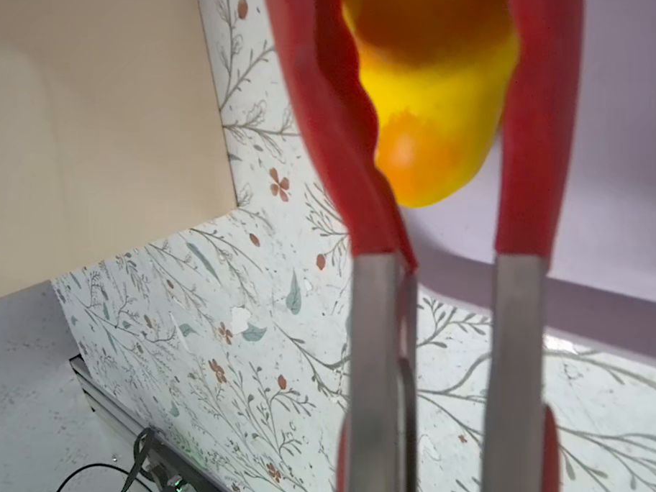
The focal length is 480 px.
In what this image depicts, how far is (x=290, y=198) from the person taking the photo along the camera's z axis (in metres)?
0.223

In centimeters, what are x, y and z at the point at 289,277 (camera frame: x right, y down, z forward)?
(-1.6, 1.5, 24.6)

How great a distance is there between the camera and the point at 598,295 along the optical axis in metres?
0.119

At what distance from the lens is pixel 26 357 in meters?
0.694

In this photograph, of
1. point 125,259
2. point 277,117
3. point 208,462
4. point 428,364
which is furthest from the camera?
point 208,462

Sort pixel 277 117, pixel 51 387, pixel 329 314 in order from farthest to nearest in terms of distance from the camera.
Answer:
pixel 51 387
pixel 329 314
pixel 277 117

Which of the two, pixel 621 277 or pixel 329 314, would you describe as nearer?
pixel 621 277

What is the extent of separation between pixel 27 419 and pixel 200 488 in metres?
0.347

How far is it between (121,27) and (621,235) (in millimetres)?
187

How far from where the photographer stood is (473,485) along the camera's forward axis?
0.192m

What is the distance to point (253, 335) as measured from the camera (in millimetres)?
296

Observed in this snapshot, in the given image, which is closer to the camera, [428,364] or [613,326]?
[613,326]

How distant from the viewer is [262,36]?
200 millimetres

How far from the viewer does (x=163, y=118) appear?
0.728ft

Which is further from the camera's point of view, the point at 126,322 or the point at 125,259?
the point at 126,322

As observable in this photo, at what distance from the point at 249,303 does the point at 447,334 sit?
142 millimetres

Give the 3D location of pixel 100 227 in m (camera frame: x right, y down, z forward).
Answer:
(-0.083, -0.006, 0.212)

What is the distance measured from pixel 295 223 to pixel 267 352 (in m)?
0.095

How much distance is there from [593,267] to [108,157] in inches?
7.06

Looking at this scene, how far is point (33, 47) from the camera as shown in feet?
0.605

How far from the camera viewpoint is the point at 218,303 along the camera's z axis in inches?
12.53

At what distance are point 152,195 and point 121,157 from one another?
1.9 centimetres

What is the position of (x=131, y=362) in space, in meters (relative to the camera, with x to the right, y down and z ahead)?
(-0.178, 0.106, 0.511)
